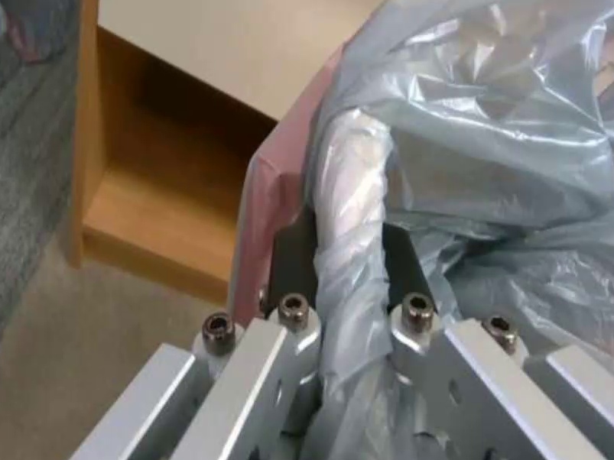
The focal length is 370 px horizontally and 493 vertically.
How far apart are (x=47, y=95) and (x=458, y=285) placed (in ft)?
2.197

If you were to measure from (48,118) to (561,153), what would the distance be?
668 millimetres

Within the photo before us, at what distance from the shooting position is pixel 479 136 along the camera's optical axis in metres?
0.108

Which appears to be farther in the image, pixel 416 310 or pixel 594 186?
pixel 594 186

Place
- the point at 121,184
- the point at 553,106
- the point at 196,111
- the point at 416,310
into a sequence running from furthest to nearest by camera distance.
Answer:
the point at 196,111
the point at 121,184
the point at 553,106
the point at 416,310

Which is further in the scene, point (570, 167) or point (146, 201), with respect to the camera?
point (146, 201)

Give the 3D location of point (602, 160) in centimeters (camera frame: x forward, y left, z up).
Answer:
(11.4, -8.9, 1.6)

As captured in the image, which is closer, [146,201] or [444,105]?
[444,105]

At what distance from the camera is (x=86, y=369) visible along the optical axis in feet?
1.418

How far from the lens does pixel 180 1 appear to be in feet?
0.936

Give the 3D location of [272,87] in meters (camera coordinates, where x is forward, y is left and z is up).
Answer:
(0.327, 0.031, 0.094)

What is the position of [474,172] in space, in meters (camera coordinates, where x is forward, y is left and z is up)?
(0.116, -0.051, 0.013)

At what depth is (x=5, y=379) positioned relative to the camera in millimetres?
395

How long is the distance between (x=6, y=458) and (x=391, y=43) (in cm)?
46.3

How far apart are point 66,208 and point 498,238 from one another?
0.554m

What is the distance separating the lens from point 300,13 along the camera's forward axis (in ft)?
0.944

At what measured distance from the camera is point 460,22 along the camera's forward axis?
0.104 m

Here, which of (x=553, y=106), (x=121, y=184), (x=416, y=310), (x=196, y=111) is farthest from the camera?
(x=196, y=111)

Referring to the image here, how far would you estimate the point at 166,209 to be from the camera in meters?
0.500

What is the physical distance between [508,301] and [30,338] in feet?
1.597

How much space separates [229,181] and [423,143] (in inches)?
19.47

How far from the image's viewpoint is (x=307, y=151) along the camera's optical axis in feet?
0.415

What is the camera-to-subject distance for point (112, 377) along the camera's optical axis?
0.441m
